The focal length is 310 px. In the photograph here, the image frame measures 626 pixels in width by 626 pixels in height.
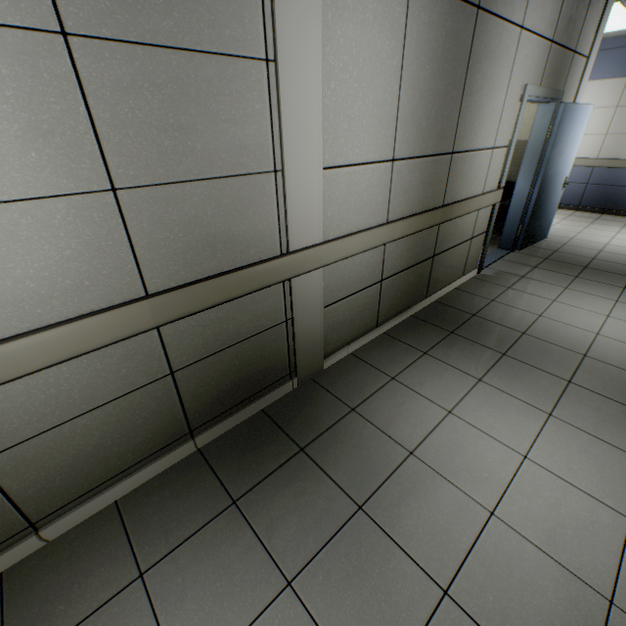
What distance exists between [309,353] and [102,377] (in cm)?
141

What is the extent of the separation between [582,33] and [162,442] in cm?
641

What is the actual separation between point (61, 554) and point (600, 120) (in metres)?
10.6

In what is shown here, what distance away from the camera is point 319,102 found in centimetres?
175

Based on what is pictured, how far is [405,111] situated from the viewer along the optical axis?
229 centimetres

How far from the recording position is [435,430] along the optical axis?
2.16 meters

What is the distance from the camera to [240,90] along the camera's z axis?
4.82 ft

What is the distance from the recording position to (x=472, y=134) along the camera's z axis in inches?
120

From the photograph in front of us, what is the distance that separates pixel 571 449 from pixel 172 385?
2.53 m

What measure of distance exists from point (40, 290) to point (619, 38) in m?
10.2

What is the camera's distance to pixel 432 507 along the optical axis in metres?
1.73

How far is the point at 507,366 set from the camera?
2.73 meters

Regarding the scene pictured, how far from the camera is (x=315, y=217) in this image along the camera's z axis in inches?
80.0

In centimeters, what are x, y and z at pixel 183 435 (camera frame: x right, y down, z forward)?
(-82, 78, 199)

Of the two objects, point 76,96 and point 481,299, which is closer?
point 76,96

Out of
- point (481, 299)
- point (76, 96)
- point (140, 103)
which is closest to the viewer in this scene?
point (76, 96)

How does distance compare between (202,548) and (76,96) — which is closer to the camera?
(76,96)

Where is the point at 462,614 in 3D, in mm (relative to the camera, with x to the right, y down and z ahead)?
(640, 1295, 1344)

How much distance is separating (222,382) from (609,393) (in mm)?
2922

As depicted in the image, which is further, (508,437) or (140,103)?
(508,437)

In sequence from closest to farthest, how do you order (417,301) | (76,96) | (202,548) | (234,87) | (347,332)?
(76,96), (234,87), (202,548), (347,332), (417,301)

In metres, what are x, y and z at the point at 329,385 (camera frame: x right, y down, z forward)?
(0.13, 0.60, 2.57)

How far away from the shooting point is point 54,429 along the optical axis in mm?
1462
